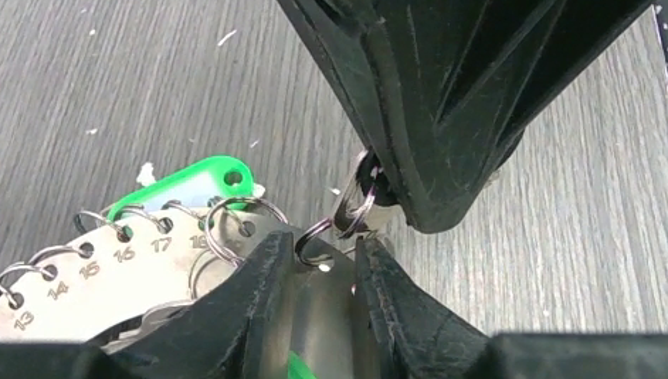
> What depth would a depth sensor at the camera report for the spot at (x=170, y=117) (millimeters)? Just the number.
216
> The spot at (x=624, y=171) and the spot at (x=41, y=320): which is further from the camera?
spot at (x=624, y=171)
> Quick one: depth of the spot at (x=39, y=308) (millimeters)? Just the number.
165
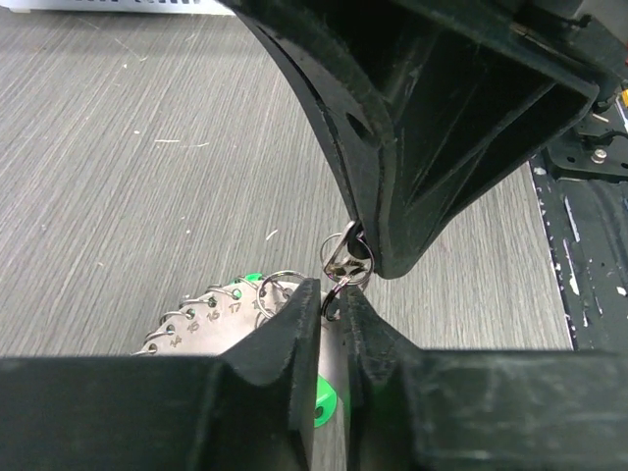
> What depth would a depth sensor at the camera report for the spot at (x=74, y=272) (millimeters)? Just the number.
244
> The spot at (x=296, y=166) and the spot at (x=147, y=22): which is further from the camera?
spot at (x=147, y=22)
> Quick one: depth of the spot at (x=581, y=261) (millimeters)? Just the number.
256
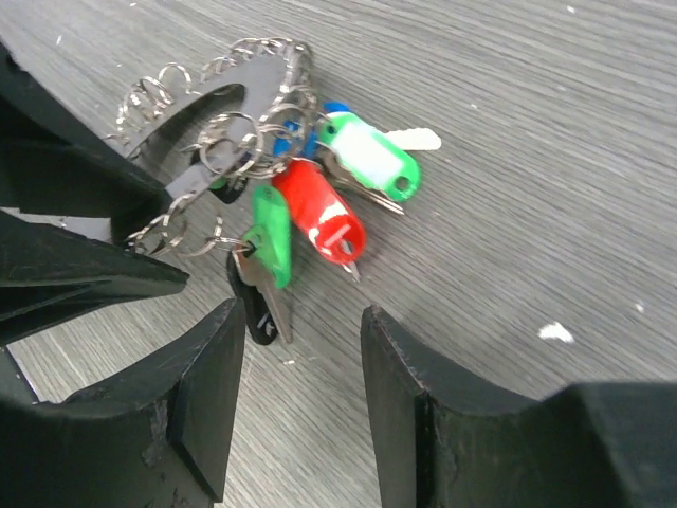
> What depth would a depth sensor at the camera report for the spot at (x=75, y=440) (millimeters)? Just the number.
44
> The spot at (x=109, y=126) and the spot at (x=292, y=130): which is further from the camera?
spot at (x=109, y=126)
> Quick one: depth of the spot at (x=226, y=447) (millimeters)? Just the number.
119
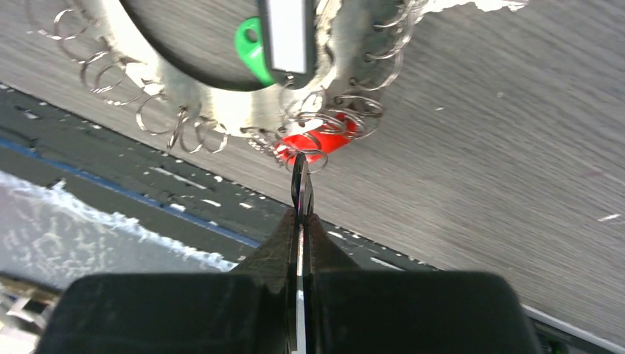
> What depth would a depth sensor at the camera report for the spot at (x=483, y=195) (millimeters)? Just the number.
170
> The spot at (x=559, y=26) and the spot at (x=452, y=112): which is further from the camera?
spot at (x=452, y=112)
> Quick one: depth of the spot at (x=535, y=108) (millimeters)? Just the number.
130
